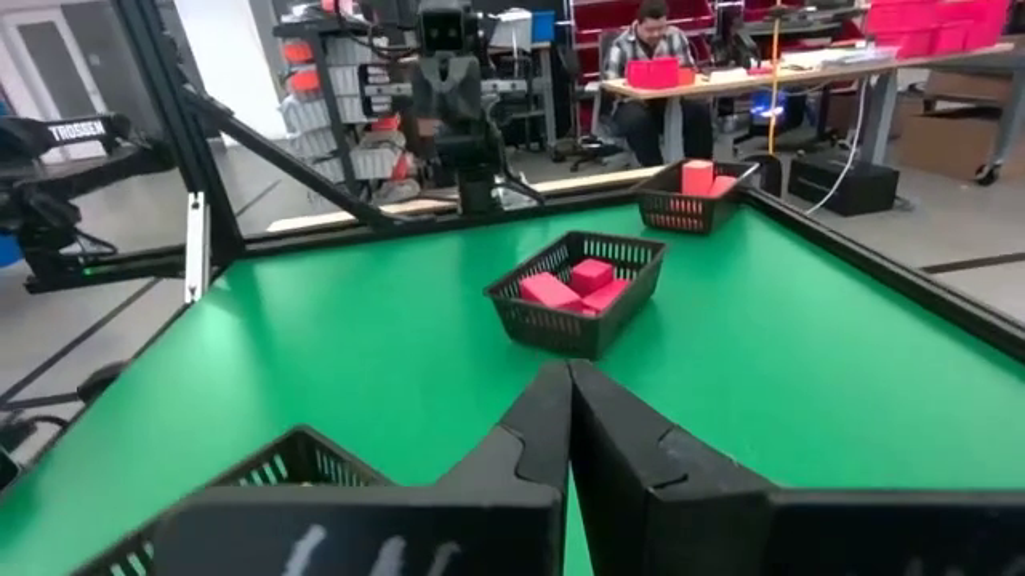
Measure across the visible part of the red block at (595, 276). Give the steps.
Physical size ≈ 4.1 cm
Edges: (570, 276), (614, 276)
Size in pixels = 614 - 570 = 44 px
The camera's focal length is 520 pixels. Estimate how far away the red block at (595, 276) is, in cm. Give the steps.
Distance from the camera = focal length × physical size / size in pixels = 520 × 4.1 / 44 = 48.5 cm
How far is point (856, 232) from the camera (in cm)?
254.4
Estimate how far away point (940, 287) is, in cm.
42.9
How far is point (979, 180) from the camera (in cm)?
292.0
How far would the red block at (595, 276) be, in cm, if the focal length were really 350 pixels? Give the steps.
Distance from the camera = focal length × physical size / size in pixels = 350 × 4.1 / 44 = 32.6 cm
